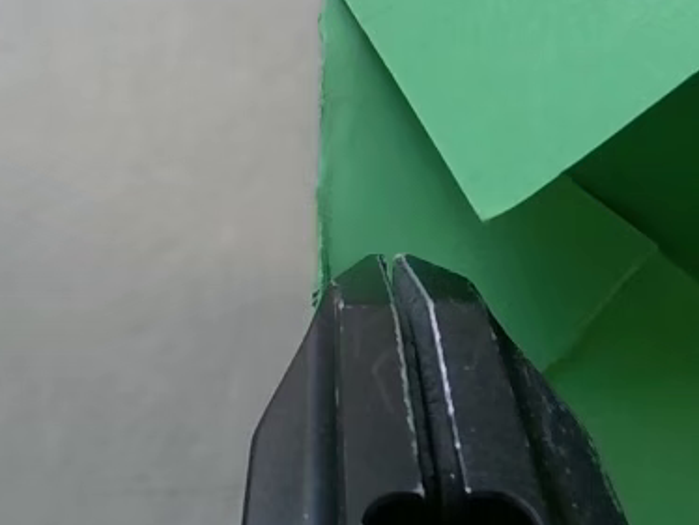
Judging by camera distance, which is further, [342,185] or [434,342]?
[342,185]

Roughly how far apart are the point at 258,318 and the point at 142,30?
59 mm

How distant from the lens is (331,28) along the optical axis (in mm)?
131

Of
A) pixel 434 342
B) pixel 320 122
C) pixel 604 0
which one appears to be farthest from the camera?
pixel 320 122

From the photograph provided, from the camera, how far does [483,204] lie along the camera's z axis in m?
0.086

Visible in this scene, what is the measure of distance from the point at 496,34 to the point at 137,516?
3.11 inches

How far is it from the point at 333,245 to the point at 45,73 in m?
0.058

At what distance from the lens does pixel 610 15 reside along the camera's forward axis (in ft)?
0.299

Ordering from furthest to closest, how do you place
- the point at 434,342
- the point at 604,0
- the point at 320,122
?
1. the point at 320,122
2. the point at 604,0
3. the point at 434,342

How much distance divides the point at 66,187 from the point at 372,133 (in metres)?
0.049

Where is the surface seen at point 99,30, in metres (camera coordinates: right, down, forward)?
(-0.044, -0.041, 0.127)

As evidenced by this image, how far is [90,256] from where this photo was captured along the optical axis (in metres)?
0.109

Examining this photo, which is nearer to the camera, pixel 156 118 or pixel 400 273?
pixel 400 273

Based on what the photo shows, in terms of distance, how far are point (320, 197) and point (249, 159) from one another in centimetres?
1.4

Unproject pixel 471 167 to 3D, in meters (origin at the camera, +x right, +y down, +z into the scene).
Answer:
(0.015, -0.012, 0.091)

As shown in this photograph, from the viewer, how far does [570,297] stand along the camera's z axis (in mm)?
115

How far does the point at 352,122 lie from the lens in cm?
11.9

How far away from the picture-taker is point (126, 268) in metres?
0.108

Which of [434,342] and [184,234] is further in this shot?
[184,234]

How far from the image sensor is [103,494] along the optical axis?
9.4cm

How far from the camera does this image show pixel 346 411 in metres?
0.063

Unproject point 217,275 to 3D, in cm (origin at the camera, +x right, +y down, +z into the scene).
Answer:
(-1.9, 0.2, 10.8)
